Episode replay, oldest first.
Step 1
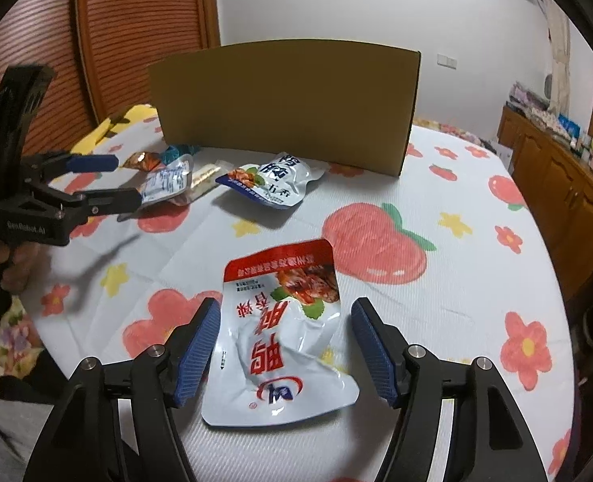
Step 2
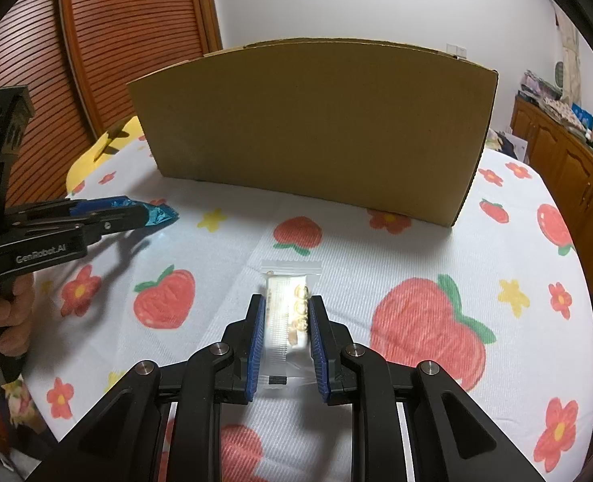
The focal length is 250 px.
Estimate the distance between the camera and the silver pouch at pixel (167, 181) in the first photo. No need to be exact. 0.19 metres
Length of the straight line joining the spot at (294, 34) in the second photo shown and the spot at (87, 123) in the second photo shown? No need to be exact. 1.69 metres
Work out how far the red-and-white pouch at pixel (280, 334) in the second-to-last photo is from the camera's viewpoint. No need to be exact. 0.10 metres
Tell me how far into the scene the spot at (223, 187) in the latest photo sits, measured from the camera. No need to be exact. 0.22 metres
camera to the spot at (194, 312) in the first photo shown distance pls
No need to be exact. 0.12 metres
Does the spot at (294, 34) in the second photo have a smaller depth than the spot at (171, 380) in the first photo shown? No
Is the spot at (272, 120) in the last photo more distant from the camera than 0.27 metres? No
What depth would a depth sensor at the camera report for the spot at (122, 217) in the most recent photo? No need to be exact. 0.14 metres
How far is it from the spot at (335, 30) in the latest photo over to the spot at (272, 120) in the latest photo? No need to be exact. 1.94 metres
